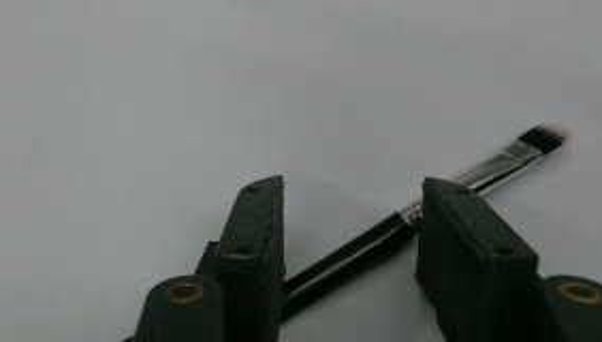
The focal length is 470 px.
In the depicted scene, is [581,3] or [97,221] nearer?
[97,221]

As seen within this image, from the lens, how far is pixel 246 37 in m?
0.145

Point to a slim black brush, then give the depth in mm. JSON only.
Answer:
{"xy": [492, 167], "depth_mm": 121}

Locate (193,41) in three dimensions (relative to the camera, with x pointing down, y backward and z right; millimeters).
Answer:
(-40, -144, -33)

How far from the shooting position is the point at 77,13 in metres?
0.151

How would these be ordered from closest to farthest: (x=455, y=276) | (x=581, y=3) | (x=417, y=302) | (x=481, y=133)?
(x=455, y=276) → (x=417, y=302) → (x=481, y=133) → (x=581, y=3)

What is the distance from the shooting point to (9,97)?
0.448ft

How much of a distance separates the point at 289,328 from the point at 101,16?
0.114 meters

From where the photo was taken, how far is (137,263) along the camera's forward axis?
0.112 meters

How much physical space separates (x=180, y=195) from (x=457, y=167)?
0.073m

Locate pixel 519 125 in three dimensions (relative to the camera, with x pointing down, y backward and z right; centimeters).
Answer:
(-1.3, -12.8, 6.1)

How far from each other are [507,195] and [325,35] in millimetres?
71

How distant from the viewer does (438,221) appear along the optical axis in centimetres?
8.2

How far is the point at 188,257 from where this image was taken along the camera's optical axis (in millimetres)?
112

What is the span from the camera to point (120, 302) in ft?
0.354

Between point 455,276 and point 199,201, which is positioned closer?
point 455,276

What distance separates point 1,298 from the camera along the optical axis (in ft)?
0.358
